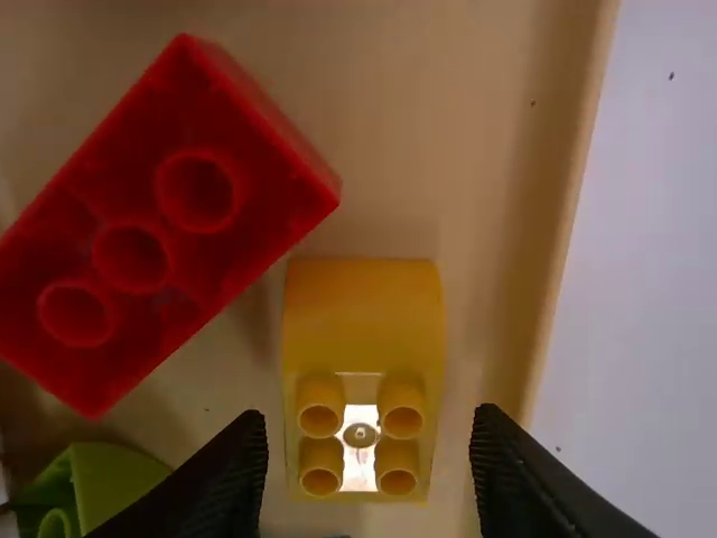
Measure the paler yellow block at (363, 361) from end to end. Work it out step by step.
Real size ≈ 5.2 cm
Edge pixels: (363, 259), (363, 500)
Size in pixels = 500 - 259 = 241 px
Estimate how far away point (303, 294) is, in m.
0.086
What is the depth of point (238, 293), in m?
0.079
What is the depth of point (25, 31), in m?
0.080
